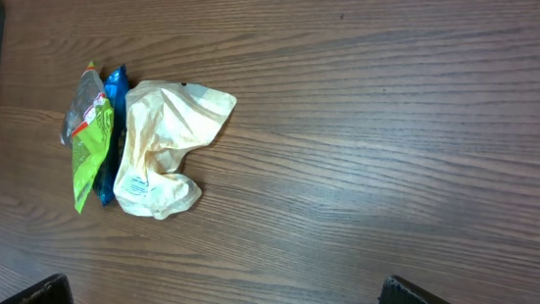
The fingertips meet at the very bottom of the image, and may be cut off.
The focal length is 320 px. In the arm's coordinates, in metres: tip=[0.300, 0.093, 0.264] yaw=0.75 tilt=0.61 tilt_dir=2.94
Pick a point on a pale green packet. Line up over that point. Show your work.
Pale green packet: pixel (92, 133)
Where the gripper would land: (320, 220)
Error right in the image ≈ -0.270 m
Error up in the image ≈ 0.104 m
Image right, in the arm's axes = (cos(yaw), sin(yaw)) = (cos(0.75), sin(0.75)) = (0.732, 0.682)
Image up, in the arm's axes = (-sin(yaw), cos(yaw)) = (-0.682, 0.732)
Move = error right * image right + error up * image up = -0.270 * (0.732, 0.682) + 0.104 * (-0.682, 0.732) = (-0.269, -0.108) m
New position = tip + move = (0.300, 0.093) + (-0.269, -0.108) = (0.031, -0.015) m
Distance to move = sqrt((-0.269)^2 + (-0.108)^2) = 0.290 m
Lined up to begin with (within 0.02 m)? 0.290 >= 0.02, so no
